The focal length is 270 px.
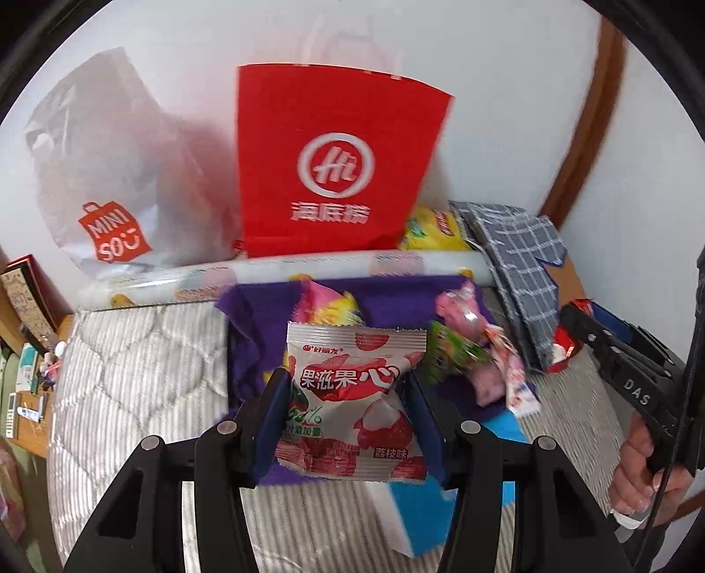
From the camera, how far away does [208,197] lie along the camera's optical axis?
0.30 meters

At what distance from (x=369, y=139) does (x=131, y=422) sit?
407 millimetres

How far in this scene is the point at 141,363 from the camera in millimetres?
247

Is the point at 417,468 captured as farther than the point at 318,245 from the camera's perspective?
No

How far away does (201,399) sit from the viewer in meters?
0.24

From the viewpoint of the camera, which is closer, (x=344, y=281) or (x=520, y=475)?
(x=520, y=475)

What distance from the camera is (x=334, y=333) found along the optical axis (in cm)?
12.5

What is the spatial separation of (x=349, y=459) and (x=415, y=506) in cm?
12.5

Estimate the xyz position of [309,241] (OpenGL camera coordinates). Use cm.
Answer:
(-5.2, 8.9, -35.9)

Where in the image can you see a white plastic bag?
[110,176]

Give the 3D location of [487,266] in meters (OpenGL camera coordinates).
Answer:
(0.230, 0.066, -0.400)

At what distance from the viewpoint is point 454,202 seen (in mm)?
460

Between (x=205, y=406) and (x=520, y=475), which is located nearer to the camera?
(x=520, y=475)

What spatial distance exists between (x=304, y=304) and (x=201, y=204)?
18.8 cm

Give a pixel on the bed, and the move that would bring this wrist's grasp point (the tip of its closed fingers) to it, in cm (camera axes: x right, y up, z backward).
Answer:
[132, 384], offset (-24.8, -5.5, -9.9)

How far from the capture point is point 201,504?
0.143 ft

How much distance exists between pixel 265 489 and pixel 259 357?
0.454ft

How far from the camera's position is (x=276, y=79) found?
183 mm

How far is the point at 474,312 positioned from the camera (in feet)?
1.01
